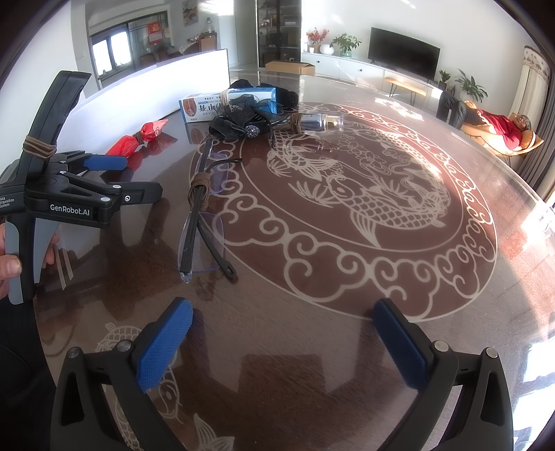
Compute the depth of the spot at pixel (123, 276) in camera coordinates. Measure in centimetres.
It's roughly 11.9 centimetres from the lens.
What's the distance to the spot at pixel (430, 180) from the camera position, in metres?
Roughly 0.182 metres.
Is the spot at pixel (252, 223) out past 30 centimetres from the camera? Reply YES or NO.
NO
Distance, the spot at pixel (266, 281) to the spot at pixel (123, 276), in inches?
4.1 inches
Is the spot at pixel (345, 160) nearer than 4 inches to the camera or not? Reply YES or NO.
NO
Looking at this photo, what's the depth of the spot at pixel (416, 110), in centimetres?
34.4 centimetres or so.
